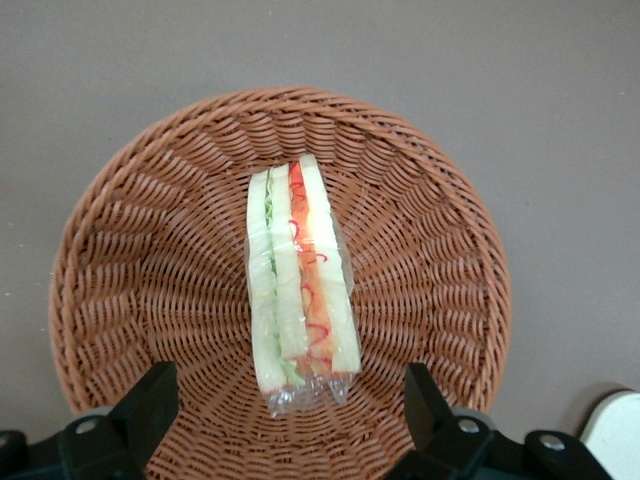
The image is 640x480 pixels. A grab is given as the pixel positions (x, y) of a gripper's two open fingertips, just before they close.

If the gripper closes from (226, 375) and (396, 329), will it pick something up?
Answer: Yes

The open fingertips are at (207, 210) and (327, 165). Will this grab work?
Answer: No

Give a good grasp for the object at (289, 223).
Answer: [[219, 344], [391, 303]]

